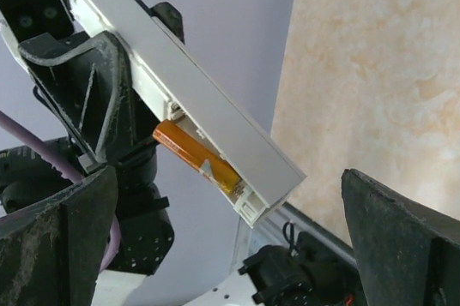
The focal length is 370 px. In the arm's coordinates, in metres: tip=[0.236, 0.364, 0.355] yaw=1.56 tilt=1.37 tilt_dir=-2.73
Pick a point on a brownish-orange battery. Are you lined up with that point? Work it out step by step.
Brownish-orange battery: pixel (204, 161)
Spot straight below the gripper: (229, 174)
Gap right in the image ≈ -0.008 m
Gap up in the image ≈ 0.006 m
Image right, in the arm's axes = (cos(yaw), sin(yaw)) = (cos(1.56), sin(1.56)) = (0.011, 1.000)
Image up, in the arm's axes = (-sin(yaw), cos(yaw)) = (-1.000, 0.011)
Move = gap right · image right + gap up · image up = -0.008 · (0.011, 1.000) + 0.006 · (-1.000, 0.011) = (-0.006, -0.008) m
Goal = tip + move = (0.236, 0.364) + (-0.006, -0.008) = (0.230, 0.356) m
Distance to move = √((-0.006)² + (-0.008)²) = 0.010 m
Lined up (within 0.02 m)? 0.010 < 0.02, so yes
